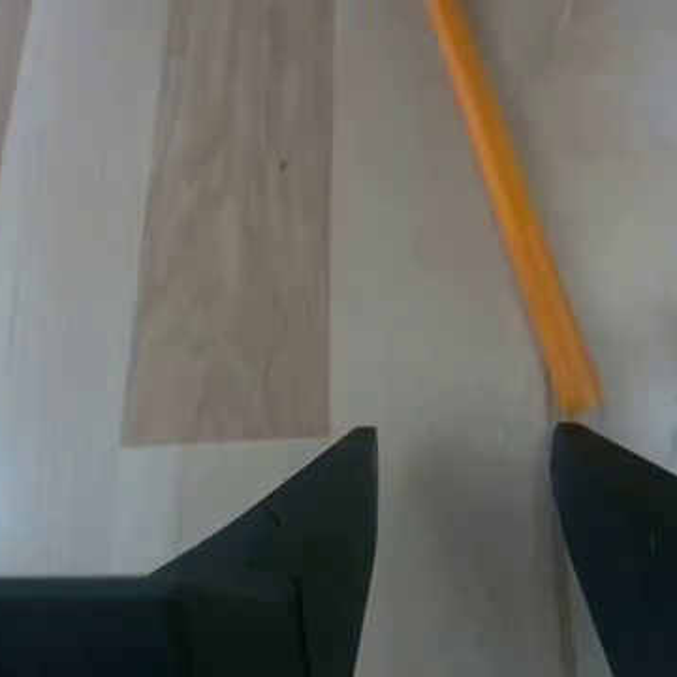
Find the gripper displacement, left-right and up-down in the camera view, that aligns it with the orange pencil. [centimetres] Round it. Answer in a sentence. The horizontal and vertical correction to target the orange pencil is 2 centimetres right and 2 centimetres up.
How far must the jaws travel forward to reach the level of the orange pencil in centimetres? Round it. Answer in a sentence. Depth-wise, along the approach, the orange pencil lies in front of the fingers by 2 centimetres.
